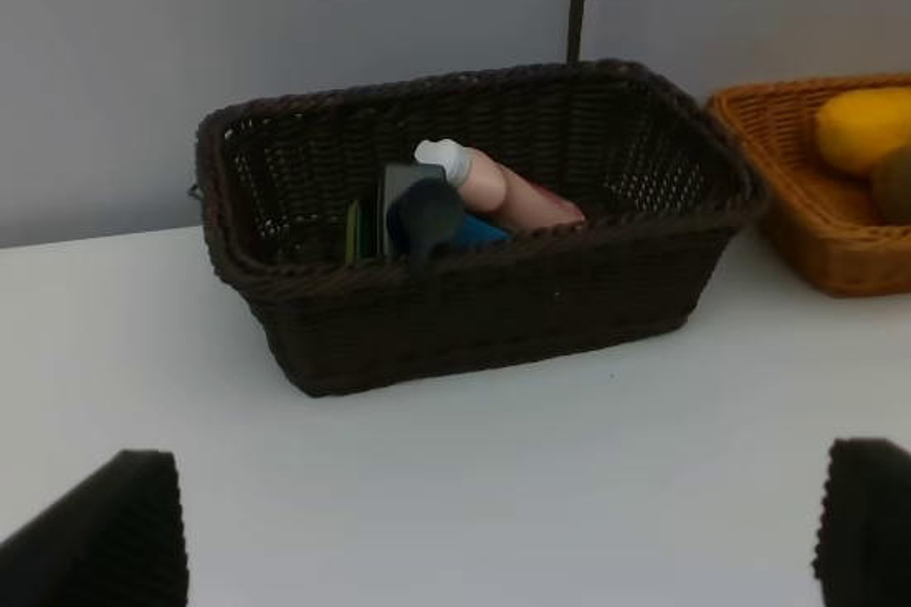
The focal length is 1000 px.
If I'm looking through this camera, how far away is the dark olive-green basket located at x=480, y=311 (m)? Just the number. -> 0.541
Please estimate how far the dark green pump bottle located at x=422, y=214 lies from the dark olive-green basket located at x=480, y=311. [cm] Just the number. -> 7.3
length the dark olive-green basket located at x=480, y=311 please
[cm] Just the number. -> 30.1
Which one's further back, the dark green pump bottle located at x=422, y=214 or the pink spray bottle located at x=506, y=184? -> pink spray bottle
